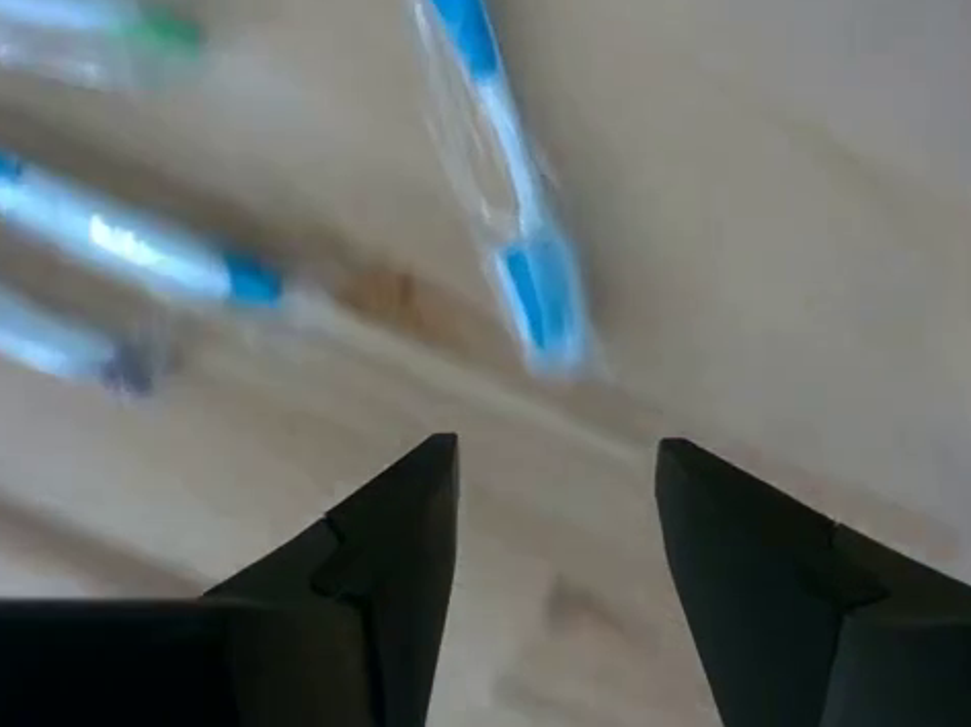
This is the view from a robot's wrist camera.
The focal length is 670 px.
What depth does the camera see the toothbrush at column 109, row 235 at? Its depth is about 15.8 centimetres.
what in-plane offset gets the end effector aligned with the toothbrush at column 109, row 235 in the wrist cam view Adjust 10.5 centimetres to the left and 3.0 centimetres up.
